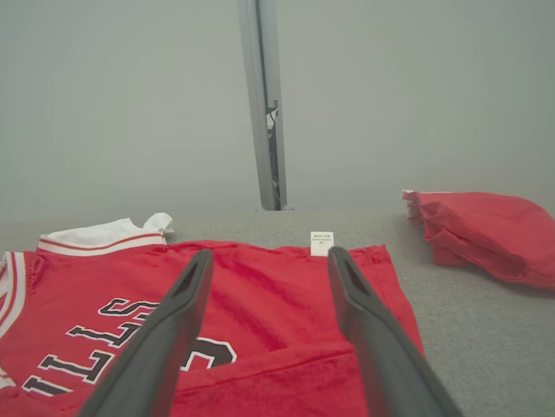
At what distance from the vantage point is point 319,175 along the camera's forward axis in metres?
0.705

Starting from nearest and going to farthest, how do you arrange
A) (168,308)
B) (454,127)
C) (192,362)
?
(168,308) → (192,362) → (454,127)

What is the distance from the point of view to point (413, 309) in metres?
0.235

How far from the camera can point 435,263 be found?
0.955ft

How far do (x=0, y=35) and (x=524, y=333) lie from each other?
1035 mm

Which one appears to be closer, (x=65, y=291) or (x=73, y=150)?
(x=65, y=291)

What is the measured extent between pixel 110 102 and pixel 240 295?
2.108 feet

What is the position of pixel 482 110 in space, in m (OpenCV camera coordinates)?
(0.422, -0.201, 0.610)

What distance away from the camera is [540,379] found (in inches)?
6.87

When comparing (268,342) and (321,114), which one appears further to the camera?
(321,114)

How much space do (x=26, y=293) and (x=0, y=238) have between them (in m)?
0.301

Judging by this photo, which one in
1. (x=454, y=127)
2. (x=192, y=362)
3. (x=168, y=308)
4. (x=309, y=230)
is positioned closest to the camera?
(x=168, y=308)

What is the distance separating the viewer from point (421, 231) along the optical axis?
0.354 metres

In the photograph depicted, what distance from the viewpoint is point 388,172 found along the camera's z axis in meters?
0.683

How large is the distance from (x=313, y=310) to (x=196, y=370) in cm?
10.1

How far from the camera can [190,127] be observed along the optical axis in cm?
68.4

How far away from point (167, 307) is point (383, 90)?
2.156ft

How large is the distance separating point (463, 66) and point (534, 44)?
127 millimetres

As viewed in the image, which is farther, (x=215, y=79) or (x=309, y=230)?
(x=215, y=79)

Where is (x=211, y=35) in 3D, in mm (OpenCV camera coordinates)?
(-137, -358, 612)

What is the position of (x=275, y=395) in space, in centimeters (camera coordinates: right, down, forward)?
(-0.1, 11.9, 17.2)

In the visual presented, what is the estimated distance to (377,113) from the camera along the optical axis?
638 millimetres

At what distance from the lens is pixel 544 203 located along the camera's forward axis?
25.98 inches
